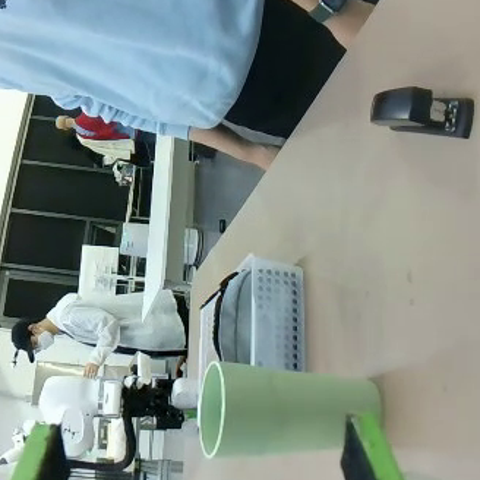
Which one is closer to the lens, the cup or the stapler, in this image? the stapler
